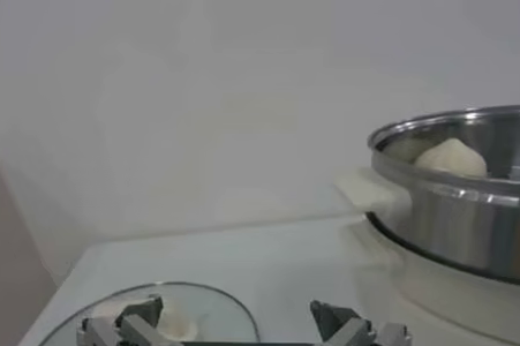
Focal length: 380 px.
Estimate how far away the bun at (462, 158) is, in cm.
41.2
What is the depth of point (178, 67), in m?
0.66
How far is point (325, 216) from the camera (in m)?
0.74
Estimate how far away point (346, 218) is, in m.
0.72
